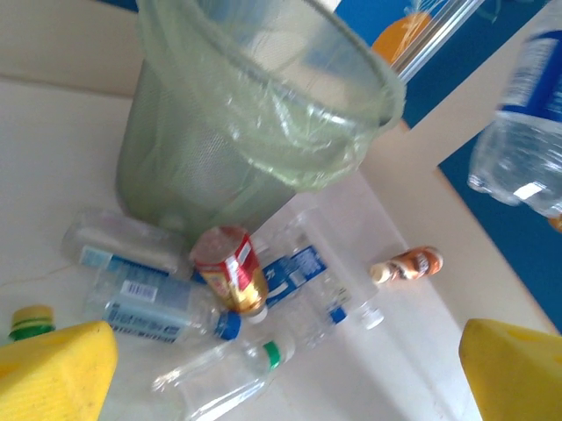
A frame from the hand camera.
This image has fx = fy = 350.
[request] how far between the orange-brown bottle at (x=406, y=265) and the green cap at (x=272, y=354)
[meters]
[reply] 0.352 meters
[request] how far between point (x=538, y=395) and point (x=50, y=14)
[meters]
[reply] 0.591 meters
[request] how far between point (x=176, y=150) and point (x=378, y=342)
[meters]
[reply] 0.427 meters
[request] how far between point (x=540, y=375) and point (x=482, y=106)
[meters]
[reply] 0.780 meters
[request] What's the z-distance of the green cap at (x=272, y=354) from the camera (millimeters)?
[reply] 388 millimeters
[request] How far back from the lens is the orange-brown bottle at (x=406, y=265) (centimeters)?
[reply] 63.8 centimeters
